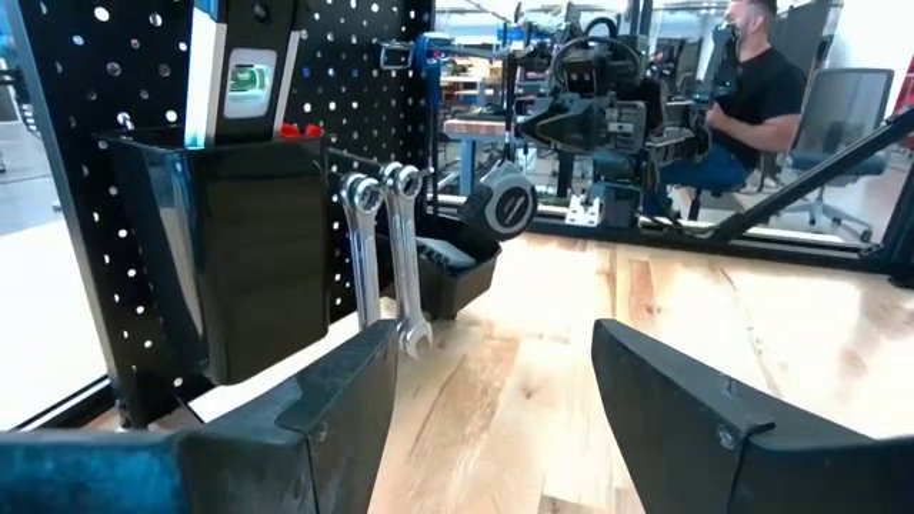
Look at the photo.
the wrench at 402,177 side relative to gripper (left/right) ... Left
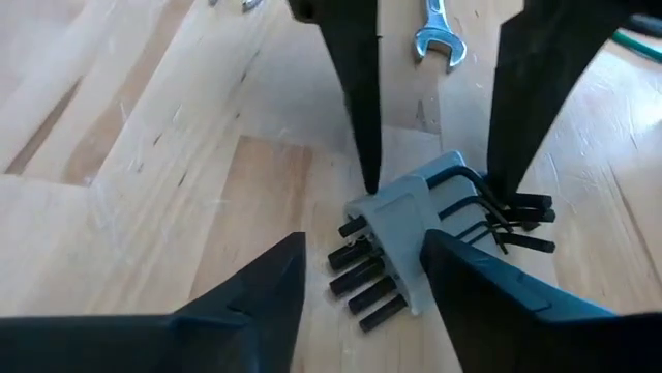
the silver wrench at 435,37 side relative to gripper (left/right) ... Right
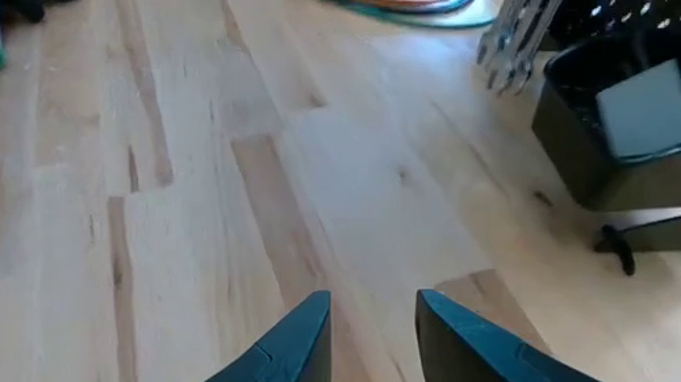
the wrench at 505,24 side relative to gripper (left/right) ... Right
